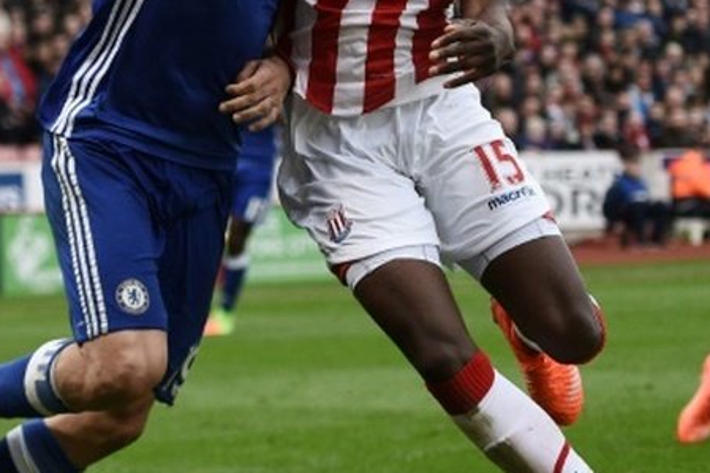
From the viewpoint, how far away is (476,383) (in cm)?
619

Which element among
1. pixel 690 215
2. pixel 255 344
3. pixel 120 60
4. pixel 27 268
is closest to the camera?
pixel 120 60

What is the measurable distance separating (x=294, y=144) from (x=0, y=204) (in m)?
17.9

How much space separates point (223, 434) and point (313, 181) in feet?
16.3

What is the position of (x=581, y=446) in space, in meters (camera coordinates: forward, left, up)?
(10.11, -1.04, -0.97)

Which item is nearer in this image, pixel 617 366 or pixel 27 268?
pixel 617 366

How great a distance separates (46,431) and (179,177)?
2.92ft

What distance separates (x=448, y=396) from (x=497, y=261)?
0.55 meters

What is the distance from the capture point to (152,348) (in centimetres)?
617

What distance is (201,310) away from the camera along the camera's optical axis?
657 cm

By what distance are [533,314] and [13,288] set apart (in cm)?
1748

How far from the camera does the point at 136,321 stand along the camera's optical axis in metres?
6.15

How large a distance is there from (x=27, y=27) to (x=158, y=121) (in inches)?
807

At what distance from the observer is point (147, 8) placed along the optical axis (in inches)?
247

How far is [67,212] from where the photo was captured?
247 inches

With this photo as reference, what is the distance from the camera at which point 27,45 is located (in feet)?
86.6

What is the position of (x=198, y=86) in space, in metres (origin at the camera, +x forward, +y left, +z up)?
(6.33, 0.45, 0.43)

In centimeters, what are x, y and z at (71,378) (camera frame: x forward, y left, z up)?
(623, 80, -40)

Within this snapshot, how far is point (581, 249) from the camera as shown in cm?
2813

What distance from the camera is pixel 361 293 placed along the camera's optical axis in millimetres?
6461

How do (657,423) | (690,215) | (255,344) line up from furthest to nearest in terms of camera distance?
1. (690,215)
2. (255,344)
3. (657,423)

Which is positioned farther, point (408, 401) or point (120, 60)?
point (408, 401)

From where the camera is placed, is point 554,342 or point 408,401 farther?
point 408,401
